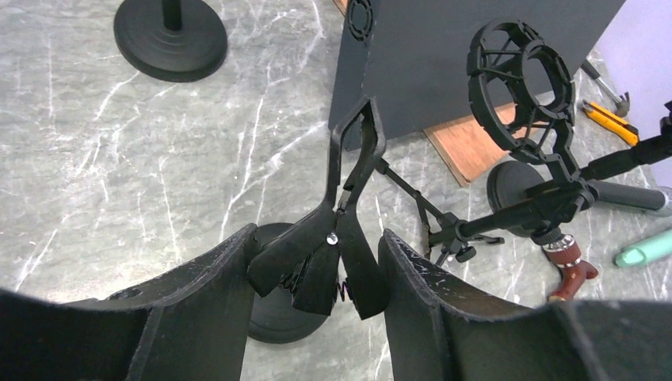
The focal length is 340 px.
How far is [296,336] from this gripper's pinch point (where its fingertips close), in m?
0.198

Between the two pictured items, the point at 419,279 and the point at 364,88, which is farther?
the point at 364,88

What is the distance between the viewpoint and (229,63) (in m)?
0.383

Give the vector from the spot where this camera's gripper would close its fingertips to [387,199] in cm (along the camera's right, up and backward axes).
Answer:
(6.8, 0.9, -25.5)

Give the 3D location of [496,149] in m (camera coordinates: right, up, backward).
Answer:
(0.228, 0.061, -0.481)

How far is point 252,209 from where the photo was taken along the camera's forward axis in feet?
1.123

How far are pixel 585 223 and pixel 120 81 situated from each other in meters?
0.645

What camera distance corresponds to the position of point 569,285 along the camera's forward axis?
441 millimetres

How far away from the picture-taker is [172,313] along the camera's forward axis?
65 mm

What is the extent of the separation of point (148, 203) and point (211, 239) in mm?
64

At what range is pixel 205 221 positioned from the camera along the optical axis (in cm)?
32.3

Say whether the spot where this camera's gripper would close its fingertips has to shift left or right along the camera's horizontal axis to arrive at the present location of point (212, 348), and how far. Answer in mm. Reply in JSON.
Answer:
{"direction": "left", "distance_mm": 25}

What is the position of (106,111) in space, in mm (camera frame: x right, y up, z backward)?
(-216, 77, -320)

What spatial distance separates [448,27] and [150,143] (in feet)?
0.993

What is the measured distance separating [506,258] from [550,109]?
274mm

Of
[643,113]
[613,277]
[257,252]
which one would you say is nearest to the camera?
[257,252]

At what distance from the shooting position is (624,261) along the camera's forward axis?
0.502 m

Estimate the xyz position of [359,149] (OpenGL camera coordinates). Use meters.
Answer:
(0.029, 0.051, -0.410)

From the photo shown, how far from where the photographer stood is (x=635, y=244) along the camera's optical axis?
523 mm

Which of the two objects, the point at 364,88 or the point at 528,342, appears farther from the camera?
the point at 364,88

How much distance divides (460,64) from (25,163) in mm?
420

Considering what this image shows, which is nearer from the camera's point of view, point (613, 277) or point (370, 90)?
point (370, 90)

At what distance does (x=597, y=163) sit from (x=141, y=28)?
19.81 inches

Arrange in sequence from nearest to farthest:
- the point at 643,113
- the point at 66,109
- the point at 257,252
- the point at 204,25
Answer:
the point at 257,252, the point at 66,109, the point at 204,25, the point at 643,113

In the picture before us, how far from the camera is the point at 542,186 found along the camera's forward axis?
0.440 m

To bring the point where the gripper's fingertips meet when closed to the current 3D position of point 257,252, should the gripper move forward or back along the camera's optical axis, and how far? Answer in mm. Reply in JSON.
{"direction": "back", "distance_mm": 18}

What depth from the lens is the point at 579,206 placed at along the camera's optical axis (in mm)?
217
